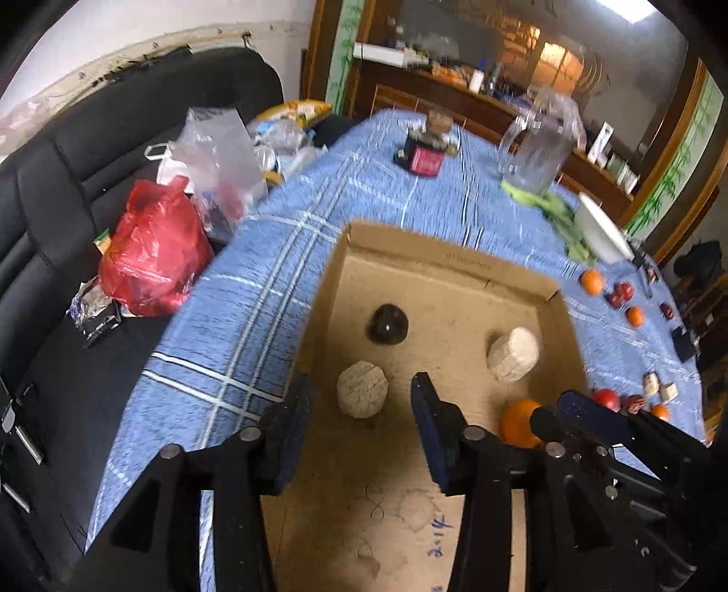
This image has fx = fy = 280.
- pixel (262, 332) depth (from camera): 6.7 inches.
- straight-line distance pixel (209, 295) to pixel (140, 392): 3.3 inches.
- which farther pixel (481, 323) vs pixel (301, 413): Pixel (481, 323).
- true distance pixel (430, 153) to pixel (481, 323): 9.1 inches.
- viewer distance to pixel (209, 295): 6.9 inches.
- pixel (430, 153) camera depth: 12.2 inches.
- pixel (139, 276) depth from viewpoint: 15.4 inches.
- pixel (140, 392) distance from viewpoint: 5.1 inches.
